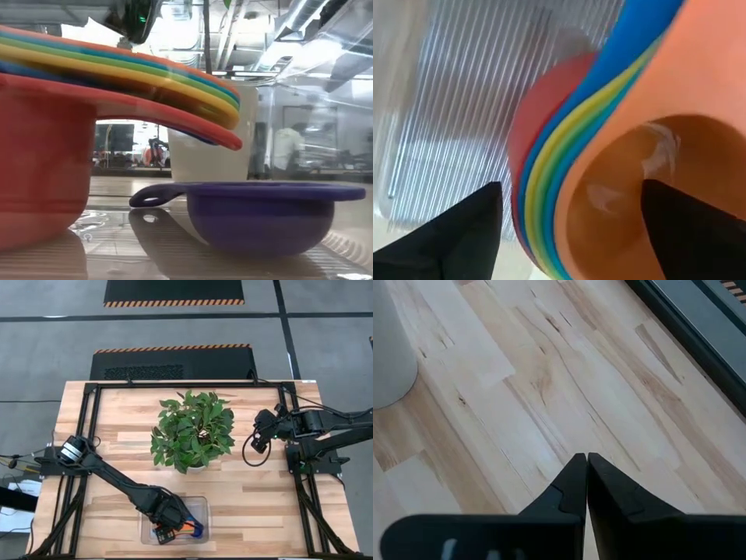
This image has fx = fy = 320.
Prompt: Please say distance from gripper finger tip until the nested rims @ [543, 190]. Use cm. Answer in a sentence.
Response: From the end effector fingertips to the nested rims @ [543, 190] it is 3.0 cm.

